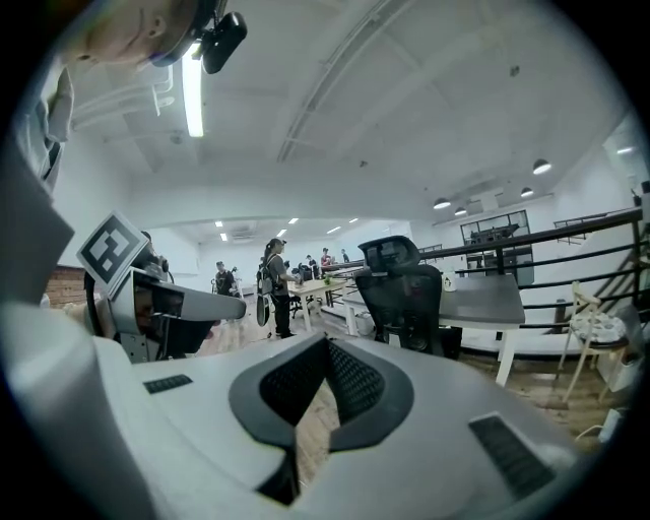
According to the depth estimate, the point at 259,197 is 9 feet from the camera.
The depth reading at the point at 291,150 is 8 feet.
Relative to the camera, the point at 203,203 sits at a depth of 7 feet.
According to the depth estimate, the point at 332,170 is 11 feet from the camera.
